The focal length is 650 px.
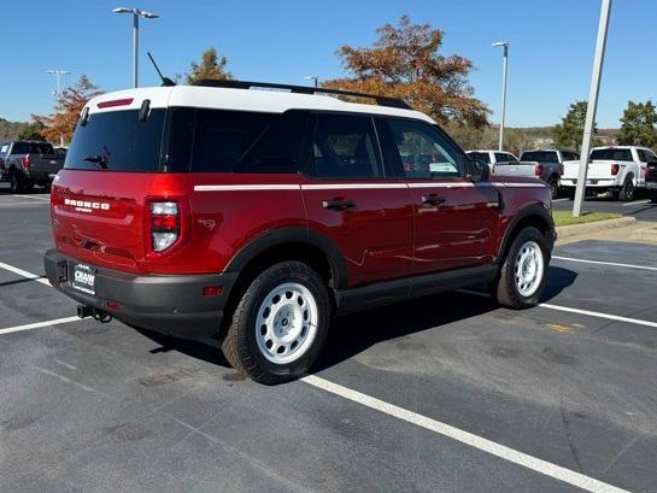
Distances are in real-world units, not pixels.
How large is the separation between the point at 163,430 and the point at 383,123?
112 inches

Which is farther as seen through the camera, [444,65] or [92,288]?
[444,65]

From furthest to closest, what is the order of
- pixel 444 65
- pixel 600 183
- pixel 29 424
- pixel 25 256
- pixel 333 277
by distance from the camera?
pixel 444 65 > pixel 600 183 > pixel 25 256 > pixel 333 277 > pixel 29 424

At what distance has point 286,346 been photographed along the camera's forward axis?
14.6 ft

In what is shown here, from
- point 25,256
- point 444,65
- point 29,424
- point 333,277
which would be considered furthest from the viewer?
point 444,65

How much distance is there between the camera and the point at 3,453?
334 cm

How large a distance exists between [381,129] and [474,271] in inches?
63.7

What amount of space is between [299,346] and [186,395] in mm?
842

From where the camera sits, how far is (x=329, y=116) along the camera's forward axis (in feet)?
15.5

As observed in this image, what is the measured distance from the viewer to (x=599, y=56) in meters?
13.5

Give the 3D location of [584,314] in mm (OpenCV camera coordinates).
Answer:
(2506, 660, 6471)

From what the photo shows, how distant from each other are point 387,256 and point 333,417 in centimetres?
148

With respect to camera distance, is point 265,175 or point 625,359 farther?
point 625,359

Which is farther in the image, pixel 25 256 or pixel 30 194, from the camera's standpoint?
pixel 30 194

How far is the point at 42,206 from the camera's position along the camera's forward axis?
57.0 ft

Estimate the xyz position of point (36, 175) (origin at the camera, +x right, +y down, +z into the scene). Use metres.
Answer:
(-10.36, -2.53, 22.69)

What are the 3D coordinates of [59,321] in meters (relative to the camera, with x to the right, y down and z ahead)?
(-2.41, 0.67, 5.77)

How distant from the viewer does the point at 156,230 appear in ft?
12.5

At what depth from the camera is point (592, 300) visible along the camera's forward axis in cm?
708

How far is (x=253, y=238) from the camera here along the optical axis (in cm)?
406

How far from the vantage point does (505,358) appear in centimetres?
504

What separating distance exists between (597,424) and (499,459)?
0.83 m

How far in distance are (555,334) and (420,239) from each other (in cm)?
157
